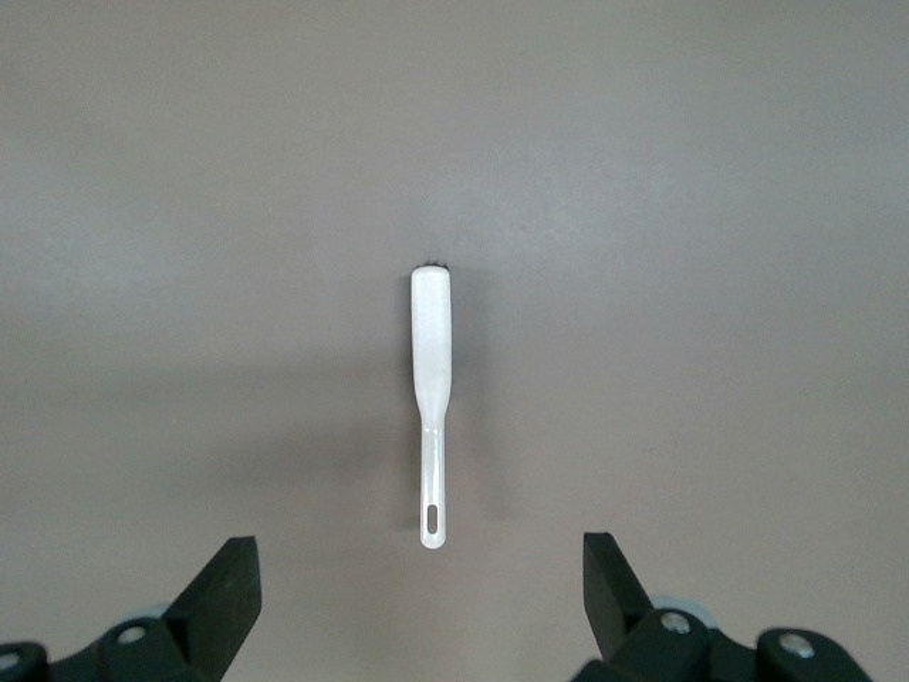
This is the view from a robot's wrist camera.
fingertip distance (the brush at (431, 399)) = 389mm
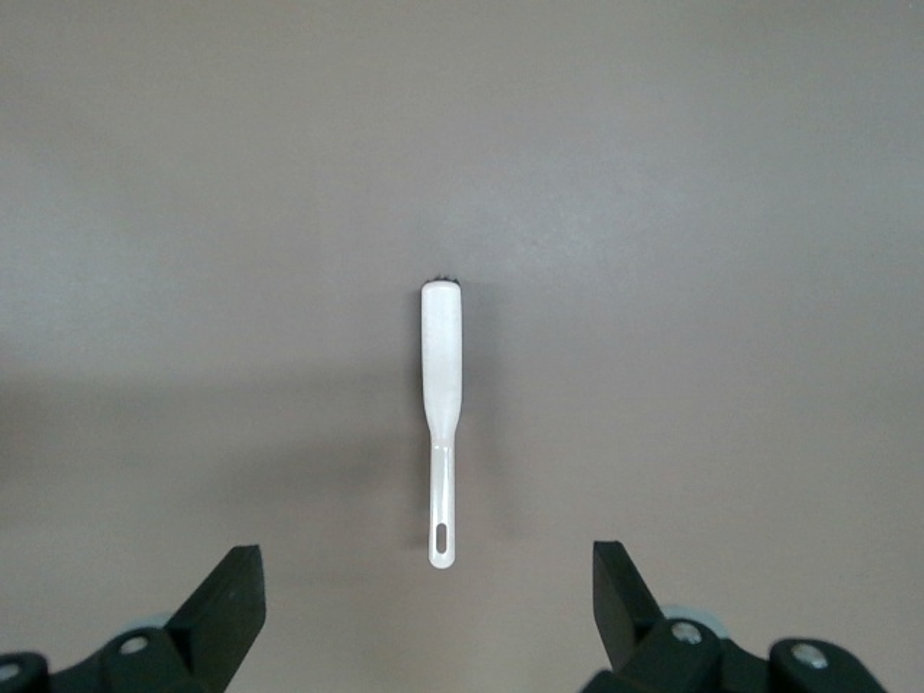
fingertip distance (the beige brush at (442, 403)) = 393mm
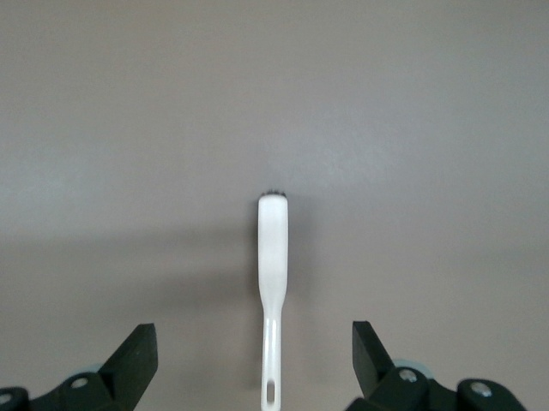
fingertip distance (the brush at (272, 257)) = 271mm
